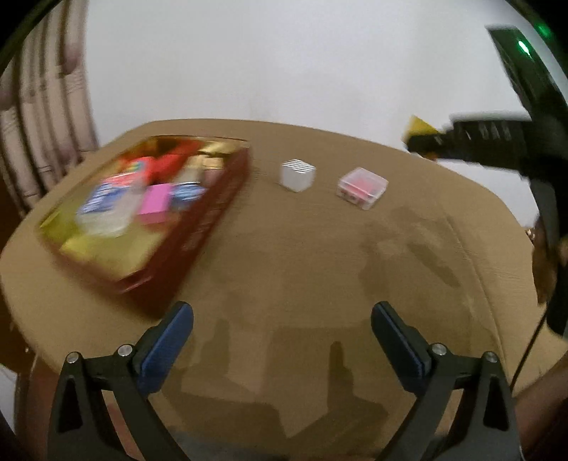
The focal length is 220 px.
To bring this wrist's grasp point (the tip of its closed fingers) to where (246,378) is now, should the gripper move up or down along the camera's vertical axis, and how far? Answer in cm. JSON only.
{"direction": "down", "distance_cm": 5.2}

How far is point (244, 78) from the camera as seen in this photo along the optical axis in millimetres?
414

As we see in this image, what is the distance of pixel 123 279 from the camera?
102mm

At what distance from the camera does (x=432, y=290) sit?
0.18 meters

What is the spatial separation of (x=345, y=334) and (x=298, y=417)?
6.9cm

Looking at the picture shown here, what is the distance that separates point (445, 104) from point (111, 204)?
0.66 m

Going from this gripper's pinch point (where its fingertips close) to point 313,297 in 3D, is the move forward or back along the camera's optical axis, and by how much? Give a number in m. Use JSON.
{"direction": "forward", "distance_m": 0.034}

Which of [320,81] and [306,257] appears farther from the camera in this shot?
[320,81]

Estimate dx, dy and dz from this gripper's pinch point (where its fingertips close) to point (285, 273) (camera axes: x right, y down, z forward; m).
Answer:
(0.004, -0.008, 0.047)

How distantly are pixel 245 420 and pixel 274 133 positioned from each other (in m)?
0.47

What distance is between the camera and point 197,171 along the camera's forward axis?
24.3 cm

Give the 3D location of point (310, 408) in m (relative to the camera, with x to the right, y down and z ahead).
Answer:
(0.018, 0.104, 0.106)

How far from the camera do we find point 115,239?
18.3cm

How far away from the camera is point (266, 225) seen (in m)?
0.21

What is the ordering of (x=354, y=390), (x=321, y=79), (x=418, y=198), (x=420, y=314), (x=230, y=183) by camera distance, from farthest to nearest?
(x=321, y=79)
(x=418, y=198)
(x=230, y=183)
(x=420, y=314)
(x=354, y=390)

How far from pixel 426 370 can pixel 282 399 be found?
0.298 feet

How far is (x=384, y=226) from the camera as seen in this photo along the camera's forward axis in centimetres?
23.7

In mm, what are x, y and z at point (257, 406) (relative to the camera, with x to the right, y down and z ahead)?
(-14, 100, 105)

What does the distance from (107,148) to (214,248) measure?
0.45 m

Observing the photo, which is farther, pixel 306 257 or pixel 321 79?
pixel 321 79

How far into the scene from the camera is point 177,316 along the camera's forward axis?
0.288 ft

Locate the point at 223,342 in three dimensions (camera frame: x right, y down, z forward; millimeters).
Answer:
(-39, 68, 132)

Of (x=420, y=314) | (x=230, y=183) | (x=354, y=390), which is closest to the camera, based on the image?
(x=354, y=390)

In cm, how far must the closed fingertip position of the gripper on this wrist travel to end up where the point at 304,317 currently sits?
3.4

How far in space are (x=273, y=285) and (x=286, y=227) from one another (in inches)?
2.69

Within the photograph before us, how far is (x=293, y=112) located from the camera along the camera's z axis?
471 millimetres

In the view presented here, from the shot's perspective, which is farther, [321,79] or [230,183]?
[321,79]
